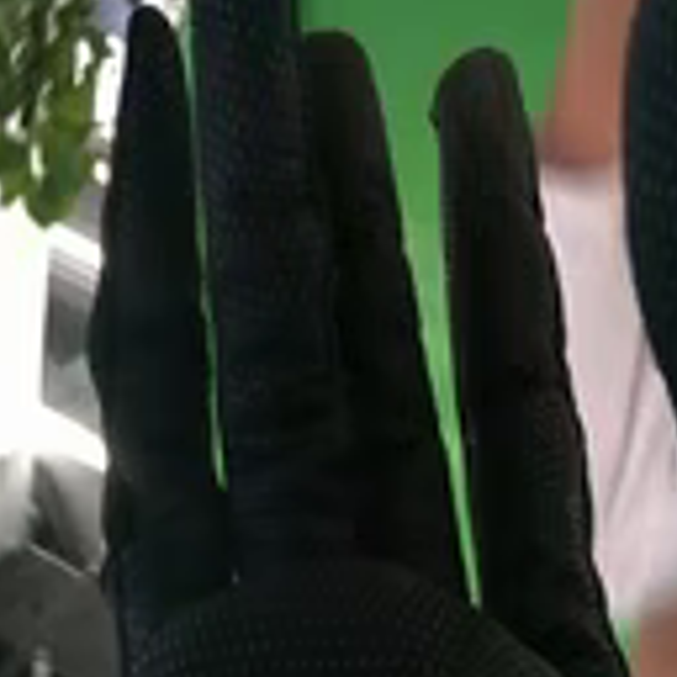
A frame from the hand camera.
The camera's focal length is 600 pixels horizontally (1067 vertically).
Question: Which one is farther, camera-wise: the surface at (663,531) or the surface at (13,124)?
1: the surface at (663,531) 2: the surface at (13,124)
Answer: 2

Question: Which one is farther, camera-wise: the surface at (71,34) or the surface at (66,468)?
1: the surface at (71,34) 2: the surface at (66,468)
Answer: 2

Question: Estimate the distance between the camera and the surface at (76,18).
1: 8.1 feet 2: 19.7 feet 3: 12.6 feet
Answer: 1

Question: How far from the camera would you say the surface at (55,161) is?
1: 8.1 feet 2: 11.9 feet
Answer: 1

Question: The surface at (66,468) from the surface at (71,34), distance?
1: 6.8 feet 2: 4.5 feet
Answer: 2

